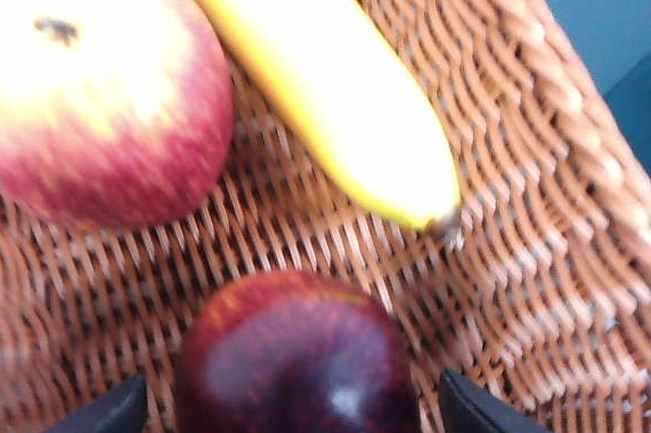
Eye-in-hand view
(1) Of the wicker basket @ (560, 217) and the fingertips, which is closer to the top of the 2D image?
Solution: The wicker basket @ (560, 217)
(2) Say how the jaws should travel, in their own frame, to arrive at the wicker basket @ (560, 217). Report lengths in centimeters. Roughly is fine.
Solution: 7 right, then 3 up, then 3 forward
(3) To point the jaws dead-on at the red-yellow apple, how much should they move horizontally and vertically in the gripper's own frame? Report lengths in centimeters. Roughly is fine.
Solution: 5 left, then 7 up
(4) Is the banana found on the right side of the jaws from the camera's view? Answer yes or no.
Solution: Yes
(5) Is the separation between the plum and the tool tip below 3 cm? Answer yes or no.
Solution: Yes
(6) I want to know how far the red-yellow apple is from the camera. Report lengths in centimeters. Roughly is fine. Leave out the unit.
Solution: 11
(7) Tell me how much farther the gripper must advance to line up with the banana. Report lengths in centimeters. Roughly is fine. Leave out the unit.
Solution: 4
